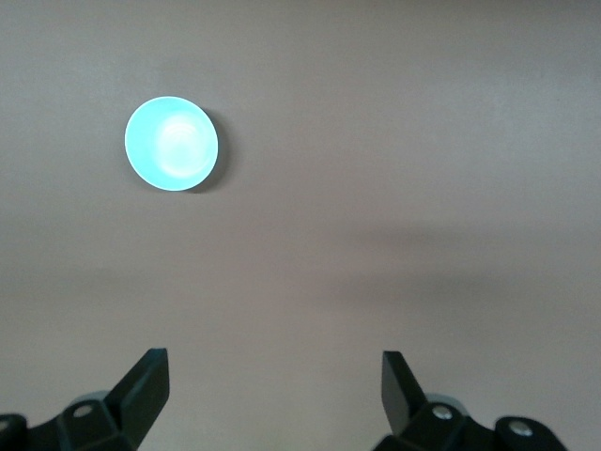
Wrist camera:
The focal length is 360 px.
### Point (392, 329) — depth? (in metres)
0.575 metres from the camera.

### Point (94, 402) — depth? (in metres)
0.112 metres from the camera.

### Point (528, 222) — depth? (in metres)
0.548 metres from the camera.

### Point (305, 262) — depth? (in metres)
0.548 metres from the camera.

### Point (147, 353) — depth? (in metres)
0.143 metres from the camera.

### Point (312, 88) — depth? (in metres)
0.501 metres from the camera.

